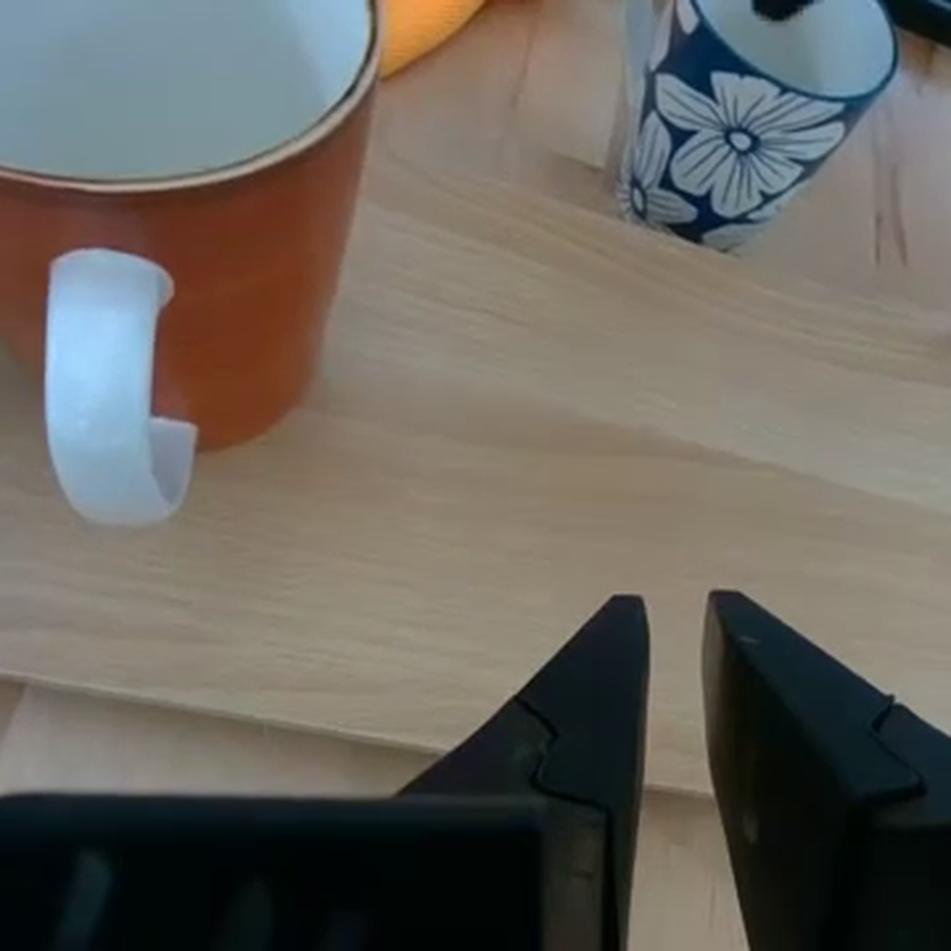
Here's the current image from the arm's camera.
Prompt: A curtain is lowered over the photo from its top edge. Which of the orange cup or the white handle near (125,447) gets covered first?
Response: The orange cup

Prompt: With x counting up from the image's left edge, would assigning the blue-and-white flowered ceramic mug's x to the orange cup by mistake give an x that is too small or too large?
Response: Too large

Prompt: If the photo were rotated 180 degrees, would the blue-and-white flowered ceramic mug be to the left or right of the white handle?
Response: Left

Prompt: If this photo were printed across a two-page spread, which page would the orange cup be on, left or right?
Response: Left

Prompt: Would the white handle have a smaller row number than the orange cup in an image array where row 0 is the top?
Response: No

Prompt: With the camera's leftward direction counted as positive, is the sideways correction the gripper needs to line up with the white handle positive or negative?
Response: Positive

